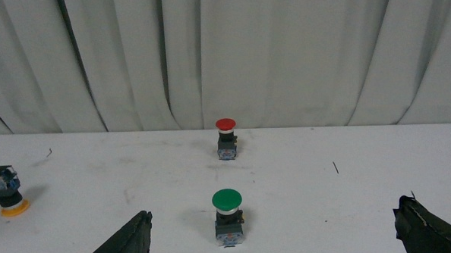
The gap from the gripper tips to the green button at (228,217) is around 29.1 cm.
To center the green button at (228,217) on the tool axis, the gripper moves 2.1 cm left and 20.2 cm down.
